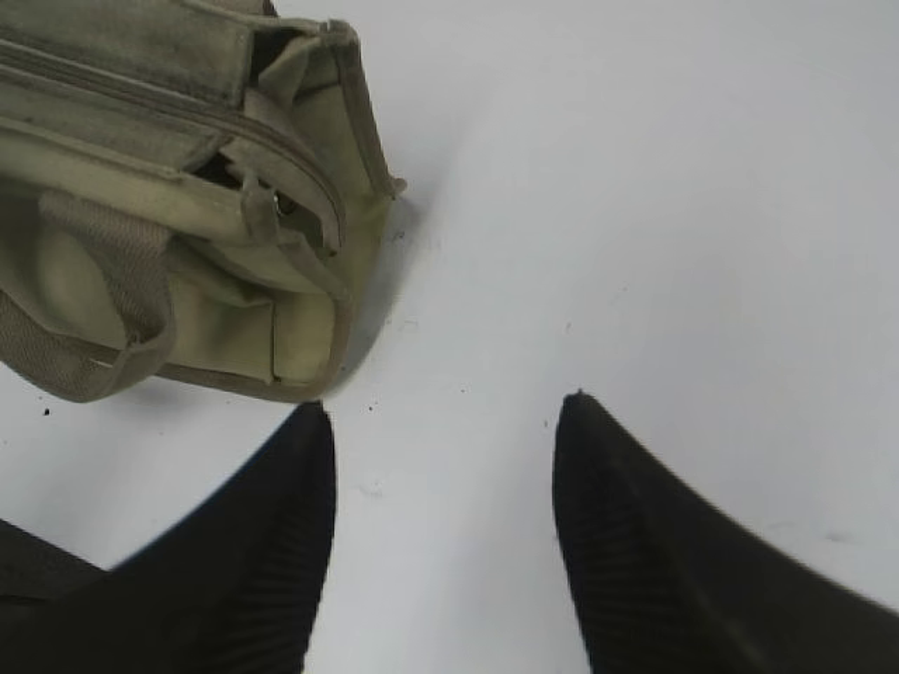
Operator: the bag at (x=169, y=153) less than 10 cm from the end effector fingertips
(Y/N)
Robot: N.
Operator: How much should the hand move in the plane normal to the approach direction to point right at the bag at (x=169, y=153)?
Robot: 9.5 cm left and 2.3 cm up.
